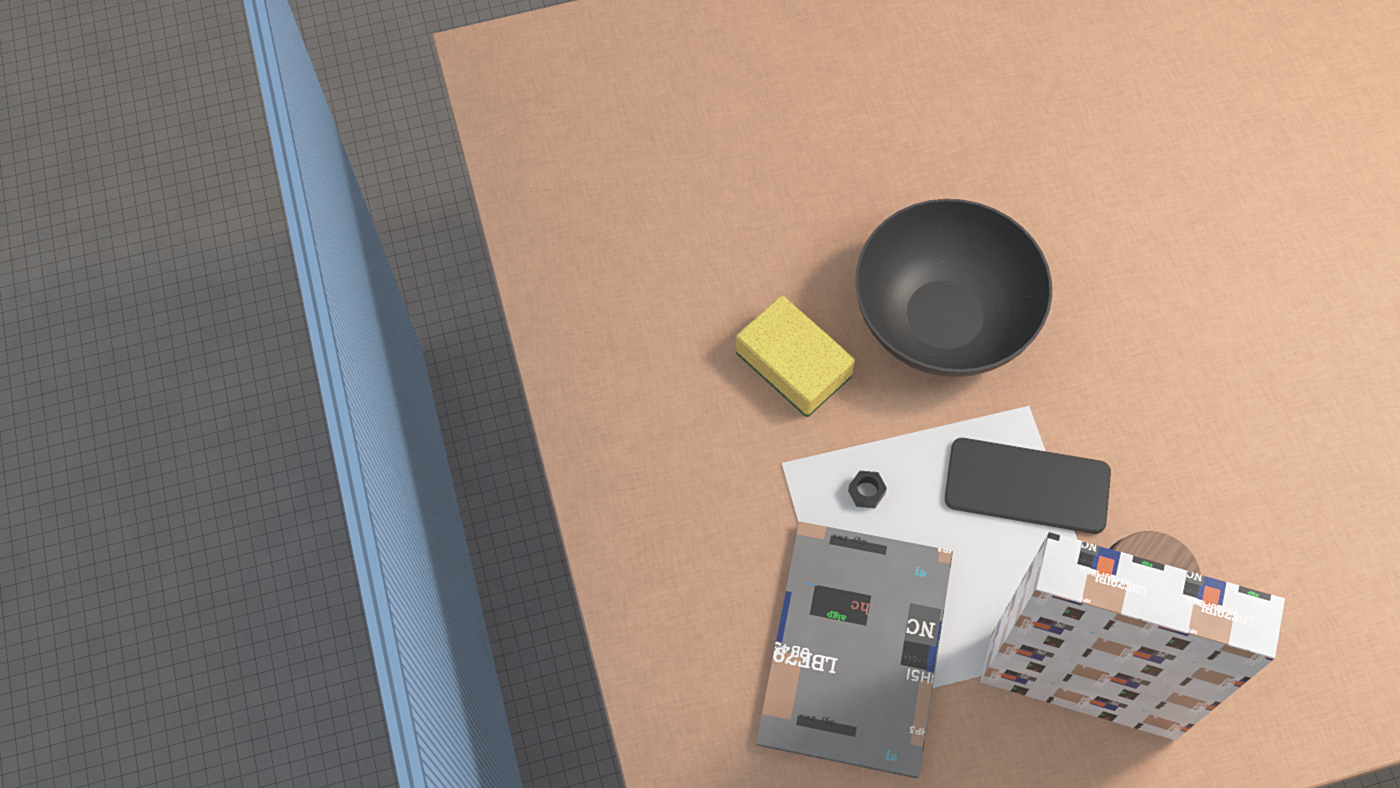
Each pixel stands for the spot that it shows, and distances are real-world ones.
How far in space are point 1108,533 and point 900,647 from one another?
24.0 centimetres

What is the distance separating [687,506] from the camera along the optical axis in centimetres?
157.2

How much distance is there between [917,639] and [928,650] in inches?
0.57

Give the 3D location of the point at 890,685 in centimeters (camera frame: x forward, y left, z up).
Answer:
(148.4, -17.7, -27.1)

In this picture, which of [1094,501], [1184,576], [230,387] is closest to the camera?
[1184,576]

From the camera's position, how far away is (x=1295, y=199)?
5.605 ft

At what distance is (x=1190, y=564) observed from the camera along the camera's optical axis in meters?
1.387

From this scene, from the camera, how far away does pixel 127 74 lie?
8.890 feet

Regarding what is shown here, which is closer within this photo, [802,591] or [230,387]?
[802,591]

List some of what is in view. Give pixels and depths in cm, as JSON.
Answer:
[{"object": "phone", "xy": [1028, 485], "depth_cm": 156.6}, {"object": "bowl", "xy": [953, 287], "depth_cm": 166.4}]

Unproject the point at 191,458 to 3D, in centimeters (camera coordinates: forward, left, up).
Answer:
(241.8, 76.9, -9.8)

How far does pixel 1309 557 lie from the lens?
1543 millimetres

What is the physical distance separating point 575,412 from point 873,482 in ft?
1.008

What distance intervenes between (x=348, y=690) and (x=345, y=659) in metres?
0.046

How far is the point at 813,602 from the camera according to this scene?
1518 mm

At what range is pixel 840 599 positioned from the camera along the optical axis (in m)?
1.519

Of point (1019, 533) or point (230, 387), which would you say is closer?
point (1019, 533)

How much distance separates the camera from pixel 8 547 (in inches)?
93.00
